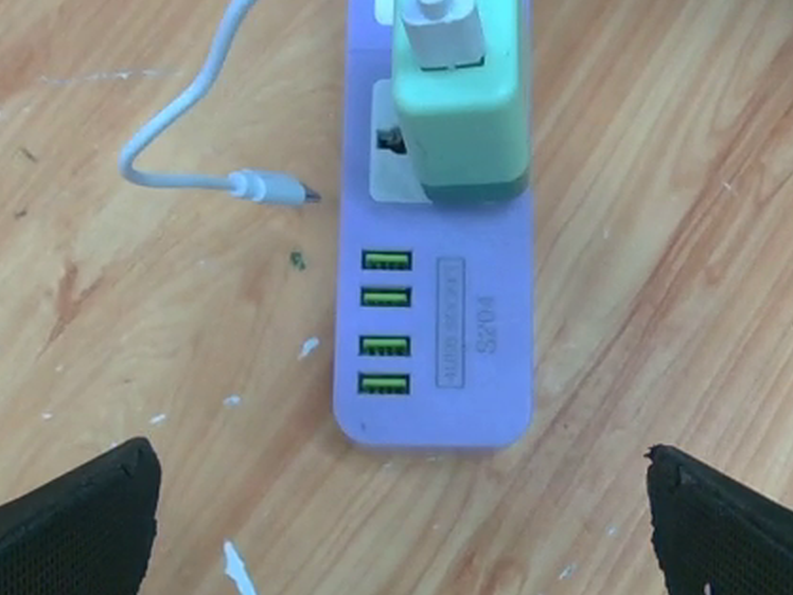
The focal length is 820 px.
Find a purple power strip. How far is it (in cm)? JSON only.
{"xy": [464, 408], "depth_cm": 19.8}
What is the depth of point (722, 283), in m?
0.235
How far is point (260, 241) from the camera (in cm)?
23.7
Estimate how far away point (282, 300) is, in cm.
23.4
